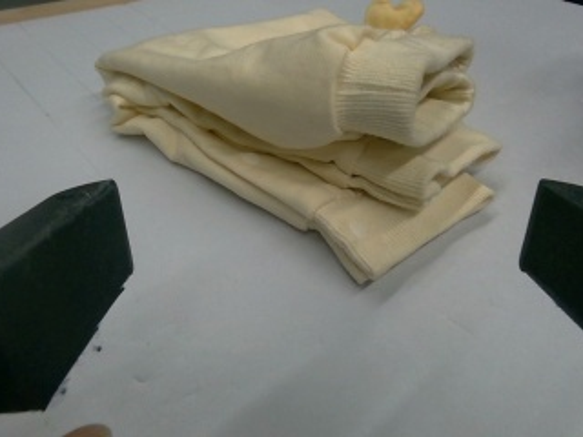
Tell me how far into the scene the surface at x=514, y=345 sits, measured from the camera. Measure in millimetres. 143 millimetres
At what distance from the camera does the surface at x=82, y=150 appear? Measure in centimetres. 21.5 centimetres
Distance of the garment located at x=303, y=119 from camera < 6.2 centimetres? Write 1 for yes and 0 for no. 0
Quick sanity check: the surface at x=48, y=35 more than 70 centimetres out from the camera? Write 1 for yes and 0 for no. 0
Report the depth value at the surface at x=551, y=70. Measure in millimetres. 311 millimetres
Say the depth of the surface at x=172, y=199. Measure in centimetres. 19.2 centimetres
